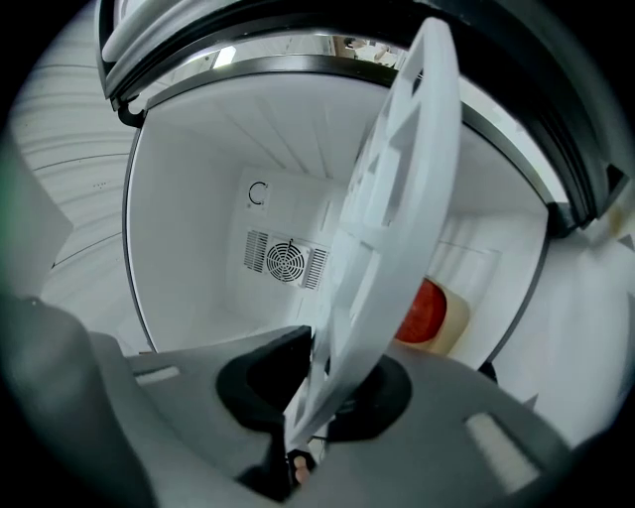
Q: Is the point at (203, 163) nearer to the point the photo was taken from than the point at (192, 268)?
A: yes
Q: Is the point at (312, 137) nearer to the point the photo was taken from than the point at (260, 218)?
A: yes
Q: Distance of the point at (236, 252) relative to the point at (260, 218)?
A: 9.9 centimetres
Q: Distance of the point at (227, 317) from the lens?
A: 32.0 centimetres
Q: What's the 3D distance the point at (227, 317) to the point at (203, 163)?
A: 33.4 centimetres
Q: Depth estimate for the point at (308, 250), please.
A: 29.4 centimetres
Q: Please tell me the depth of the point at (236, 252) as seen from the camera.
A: 31.7 centimetres
